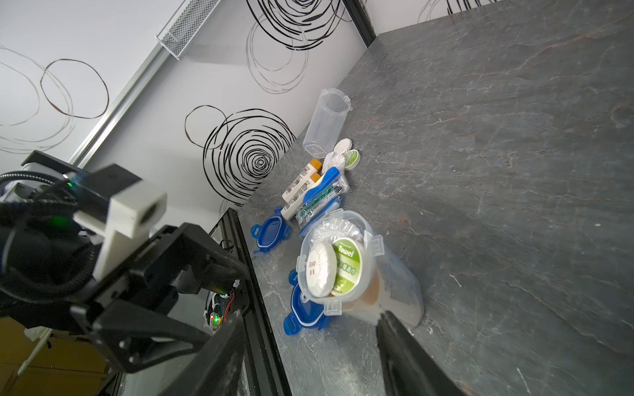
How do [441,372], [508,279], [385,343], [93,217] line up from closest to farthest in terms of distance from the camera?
[441,372] → [385,343] → [93,217] → [508,279]

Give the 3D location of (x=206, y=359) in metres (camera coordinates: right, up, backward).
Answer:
(-0.032, -0.046, -0.068)

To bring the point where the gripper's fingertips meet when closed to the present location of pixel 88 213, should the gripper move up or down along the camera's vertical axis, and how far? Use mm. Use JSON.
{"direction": "up", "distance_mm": 40}

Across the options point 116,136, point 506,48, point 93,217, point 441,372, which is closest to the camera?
point 441,372

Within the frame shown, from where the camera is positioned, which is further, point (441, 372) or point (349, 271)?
point (349, 271)

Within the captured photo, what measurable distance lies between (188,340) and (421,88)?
51.4 cm

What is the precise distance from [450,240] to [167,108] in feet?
2.331

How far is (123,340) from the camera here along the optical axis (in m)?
0.166

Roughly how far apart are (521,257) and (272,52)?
71.6 centimetres

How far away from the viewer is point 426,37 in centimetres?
52.1

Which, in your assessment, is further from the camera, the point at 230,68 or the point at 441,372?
the point at 230,68

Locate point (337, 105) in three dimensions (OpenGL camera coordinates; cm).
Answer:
(6.6, 21.0, -54.4)

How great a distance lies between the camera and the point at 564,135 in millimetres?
245

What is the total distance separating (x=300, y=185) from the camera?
1.669 feet

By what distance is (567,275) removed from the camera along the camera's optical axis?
0.192 metres

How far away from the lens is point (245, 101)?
67.9 cm

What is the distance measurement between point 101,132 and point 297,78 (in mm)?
548

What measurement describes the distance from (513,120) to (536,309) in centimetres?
22.0

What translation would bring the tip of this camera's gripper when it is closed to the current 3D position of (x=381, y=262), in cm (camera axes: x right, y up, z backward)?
(6.4, -0.4, -10.4)

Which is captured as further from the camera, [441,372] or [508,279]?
[508,279]

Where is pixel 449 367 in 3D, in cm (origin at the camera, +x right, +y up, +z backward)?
(13.4, -15.2, -21.2)

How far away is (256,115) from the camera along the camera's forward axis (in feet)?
2.320

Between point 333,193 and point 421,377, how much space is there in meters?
0.367

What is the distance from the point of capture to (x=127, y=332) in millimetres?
161

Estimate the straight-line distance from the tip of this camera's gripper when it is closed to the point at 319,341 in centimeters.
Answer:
25.7

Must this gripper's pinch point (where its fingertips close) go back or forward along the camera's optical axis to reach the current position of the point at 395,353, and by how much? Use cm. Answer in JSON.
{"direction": "back", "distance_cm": 1.9}

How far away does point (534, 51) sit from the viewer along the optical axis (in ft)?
1.049
